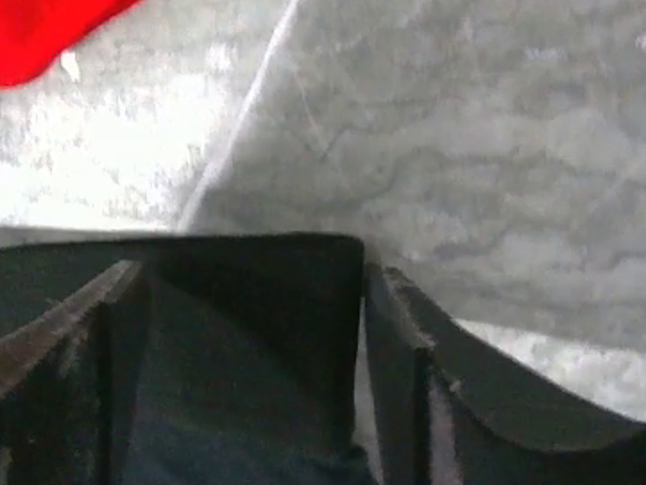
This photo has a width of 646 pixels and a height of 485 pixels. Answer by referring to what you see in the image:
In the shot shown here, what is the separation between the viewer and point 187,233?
0.158 m

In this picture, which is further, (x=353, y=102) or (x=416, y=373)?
(x=353, y=102)

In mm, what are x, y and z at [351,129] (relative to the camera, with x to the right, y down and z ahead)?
(5, -20, 140)

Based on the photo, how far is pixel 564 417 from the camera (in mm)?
76

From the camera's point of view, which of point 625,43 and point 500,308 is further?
point 500,308

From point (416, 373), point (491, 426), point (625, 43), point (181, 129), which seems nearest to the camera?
point (491, 426)

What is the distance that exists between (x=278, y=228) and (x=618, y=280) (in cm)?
6.3

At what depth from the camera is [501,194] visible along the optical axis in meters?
0.140

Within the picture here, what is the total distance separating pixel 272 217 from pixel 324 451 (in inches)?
2.10

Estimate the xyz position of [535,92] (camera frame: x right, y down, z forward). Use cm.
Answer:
(3.5, -2.5, 13.0)

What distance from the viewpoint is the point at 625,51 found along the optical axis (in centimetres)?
12.4

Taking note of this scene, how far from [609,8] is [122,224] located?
101 mm

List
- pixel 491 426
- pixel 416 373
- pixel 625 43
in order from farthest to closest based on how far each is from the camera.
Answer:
pixel 625 43, pixel 416 373, pixel 491 426

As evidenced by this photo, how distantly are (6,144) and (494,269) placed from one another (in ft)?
0.332

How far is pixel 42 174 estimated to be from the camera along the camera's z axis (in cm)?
15.8

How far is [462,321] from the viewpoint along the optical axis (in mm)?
154

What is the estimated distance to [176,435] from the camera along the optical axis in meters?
0.175

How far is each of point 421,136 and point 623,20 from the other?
0.038 meters

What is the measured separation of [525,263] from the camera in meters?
0.145

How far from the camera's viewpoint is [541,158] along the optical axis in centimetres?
13.5

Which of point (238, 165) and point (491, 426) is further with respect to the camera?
point (238, 165)

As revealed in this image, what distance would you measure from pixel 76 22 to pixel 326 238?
61mm

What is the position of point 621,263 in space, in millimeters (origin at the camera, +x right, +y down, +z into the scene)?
(53, 4, 141)
